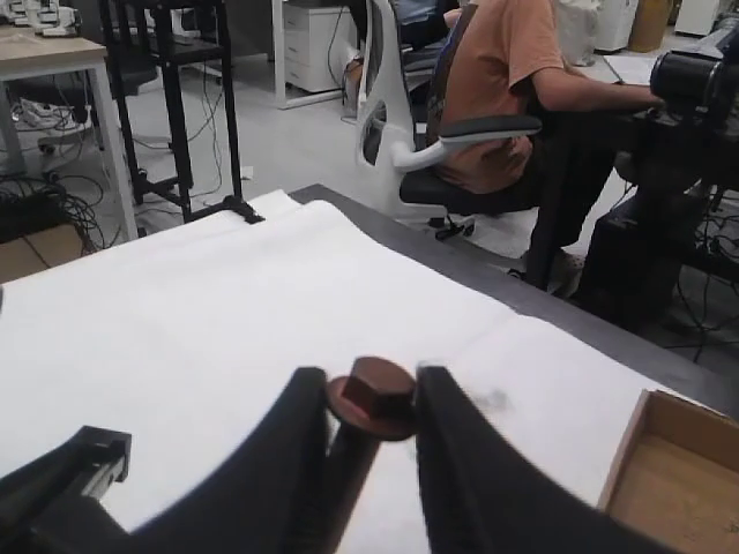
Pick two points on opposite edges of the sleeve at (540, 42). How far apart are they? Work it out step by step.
Physical size ≈ 10.9 cm
Endpoints: (507, 44), (558, 41)
Size in pixels = √((558 - 507)² + (44 - 41)²) = 51 px
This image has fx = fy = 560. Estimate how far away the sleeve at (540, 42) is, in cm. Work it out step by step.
Distance = focal length · physical size / size in pixels = 560 · 10.9 / 51 = 119.7 cm
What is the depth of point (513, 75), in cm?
128.6
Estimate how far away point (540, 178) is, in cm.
146.1
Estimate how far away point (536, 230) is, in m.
1.447
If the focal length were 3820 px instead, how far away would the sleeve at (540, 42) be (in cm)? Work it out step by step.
Distance = focal length · physical size / size in pixels = 3820 · 10.9 / 51 = 816.4 cm
